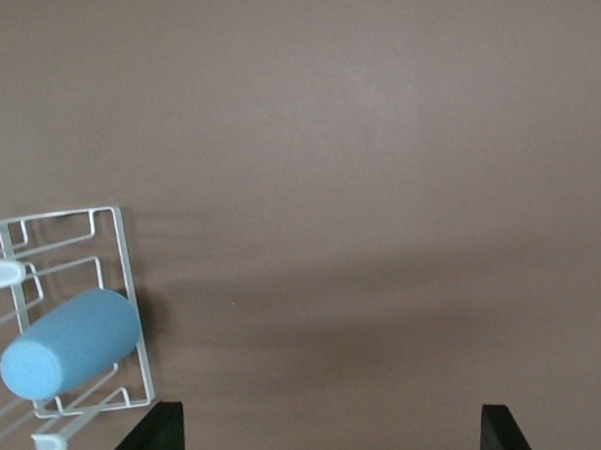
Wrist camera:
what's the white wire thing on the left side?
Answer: It looks like a dish drying rack.
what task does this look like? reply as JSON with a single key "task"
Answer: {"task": "placing a blue cup in a dish rack or taking it out"}
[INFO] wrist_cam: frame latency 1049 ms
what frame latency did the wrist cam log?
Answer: The logged frame latency was 1049 ms.
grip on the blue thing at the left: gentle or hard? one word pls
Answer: Gentle
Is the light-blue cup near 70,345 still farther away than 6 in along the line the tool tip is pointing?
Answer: Yes
